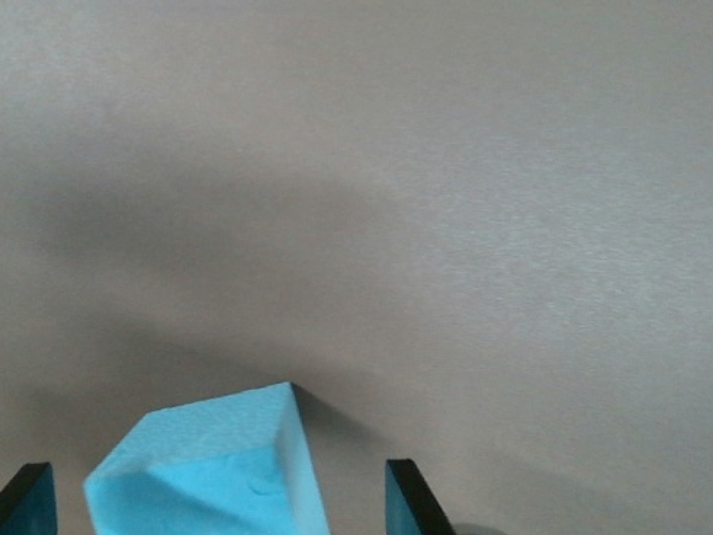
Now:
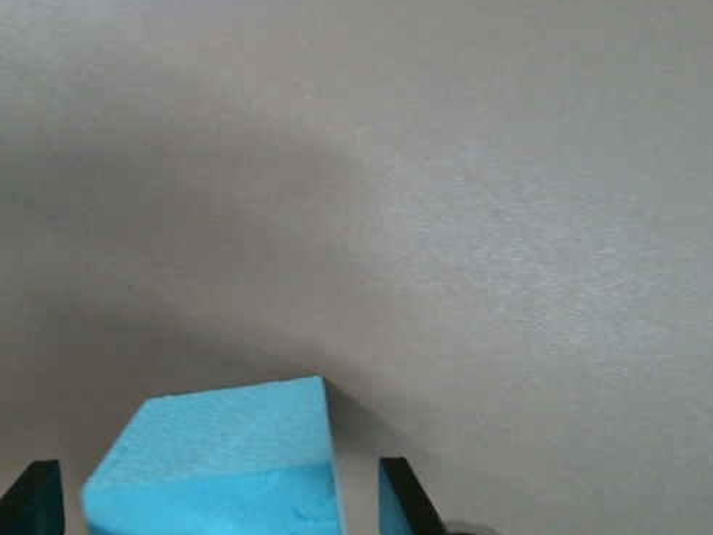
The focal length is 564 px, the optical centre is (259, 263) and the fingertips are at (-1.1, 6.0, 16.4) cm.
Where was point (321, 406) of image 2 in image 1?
[282, 405]
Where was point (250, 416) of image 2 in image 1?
[224, 417]
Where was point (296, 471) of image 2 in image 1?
[246, 454]
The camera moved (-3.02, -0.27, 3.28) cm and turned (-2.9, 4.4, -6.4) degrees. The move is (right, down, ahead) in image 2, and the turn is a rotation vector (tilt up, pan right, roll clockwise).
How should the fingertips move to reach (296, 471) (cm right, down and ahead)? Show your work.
In image 1: (246, 454)
Lens distortion: small
Corrected for the turn = (246, 454) rotated by (2.9, -4.4, 6.4) degrees = (184, 419)
Disparity in x = 184 − 296 = -112 px
Pixels from centre = 184 − 259 = -75 px
Depth = (focal length × move right − pixels from centre × move ahead) ÷ disparity = (564 × (-3.02) − (-75) × 3.28) ÷ (-112) = (-1703.28 − (-246)) ÷ (-112) = -1457.28 ÷ (-112) = 13.0 cm
Right of the camera = (x − centre x) × depth ÷ focal length = (296 − 259) × 13.0 ÷ 564 = 0.9 cm
Down from the camera = (y − centre y) × depth ÷ focal length = (471 − 263) × 13.0 ÷ 564 = 4.8 cm
From the fingertips = (right, down, depth) − fingertips = (0.9, 4.8, 13.0) − (-1.1, 6.0, 16.4) = (2.0, -1.2, -3.4) cm
Is that point where the fingertips would close? maybe
